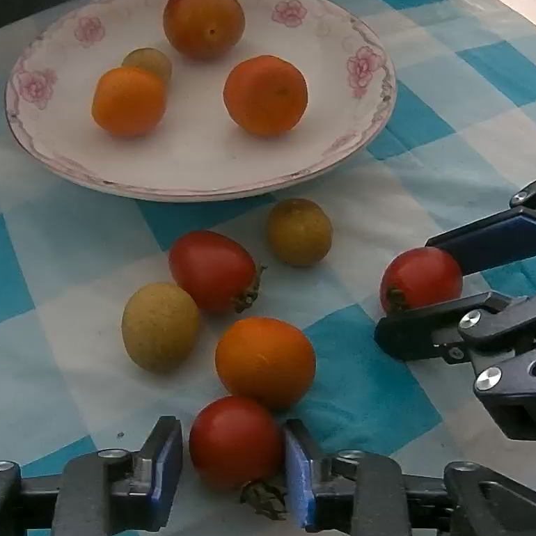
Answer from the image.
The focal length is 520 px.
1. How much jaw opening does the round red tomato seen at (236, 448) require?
Close to 2.6 cm.
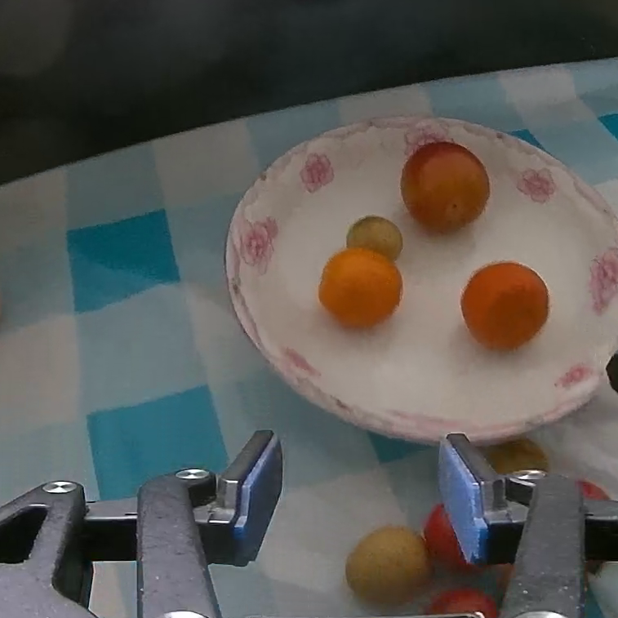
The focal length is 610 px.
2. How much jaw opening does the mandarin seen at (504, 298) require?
Close to 3.6 cm.
